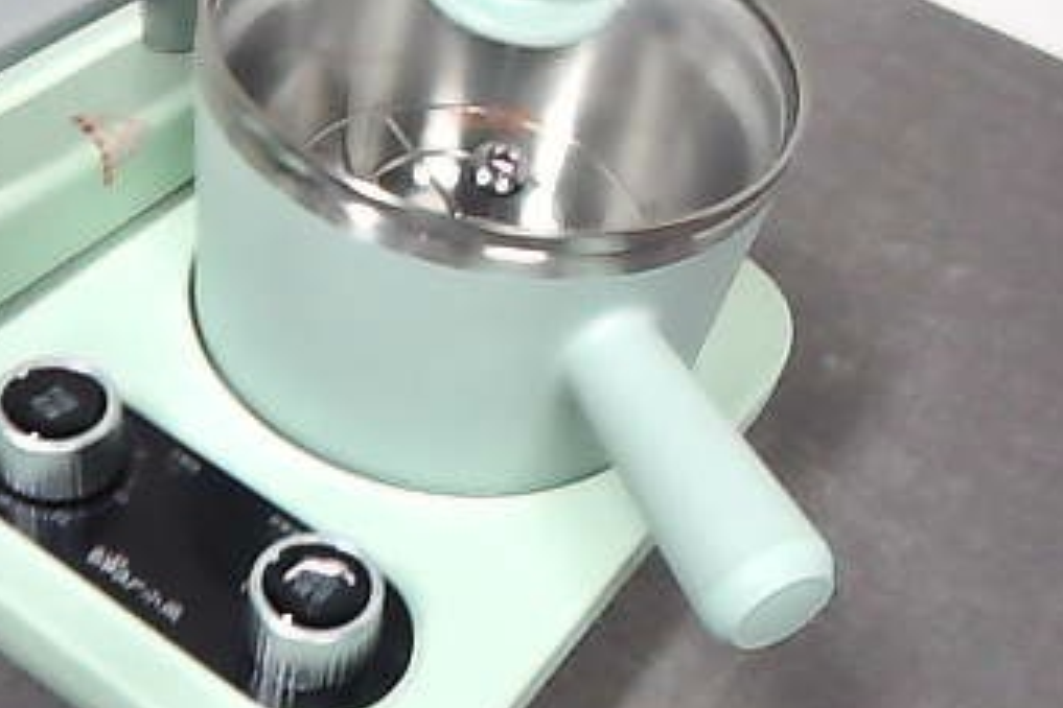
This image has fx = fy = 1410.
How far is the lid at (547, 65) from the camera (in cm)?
37.4
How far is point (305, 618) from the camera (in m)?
0.333
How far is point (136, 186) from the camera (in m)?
0.428
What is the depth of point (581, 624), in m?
0.370
